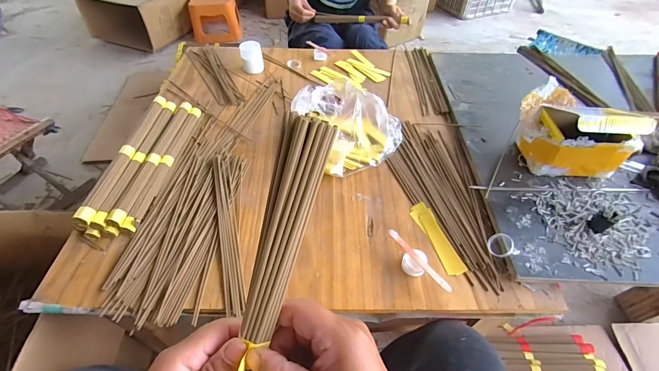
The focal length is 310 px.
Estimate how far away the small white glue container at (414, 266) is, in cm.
48.1
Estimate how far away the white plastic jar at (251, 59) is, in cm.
83.7
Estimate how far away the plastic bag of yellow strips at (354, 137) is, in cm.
64.3
